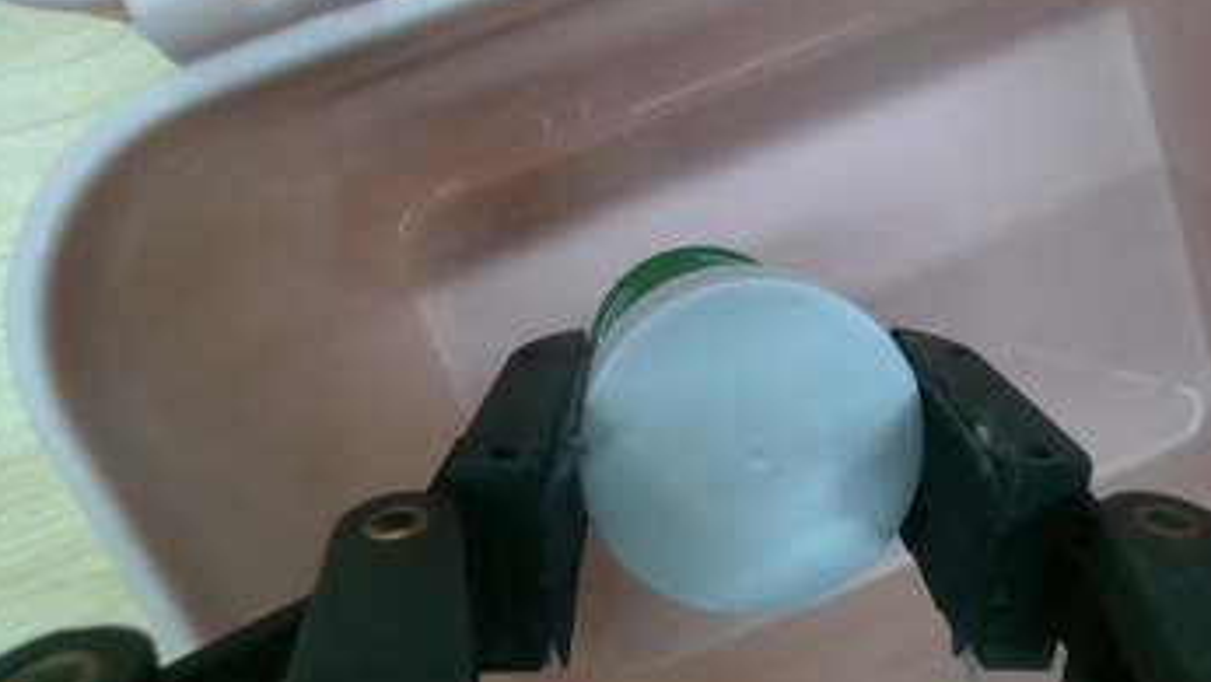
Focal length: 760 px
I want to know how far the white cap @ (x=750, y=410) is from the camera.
roughly 85 millimeters
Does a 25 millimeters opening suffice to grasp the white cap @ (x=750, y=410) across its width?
no
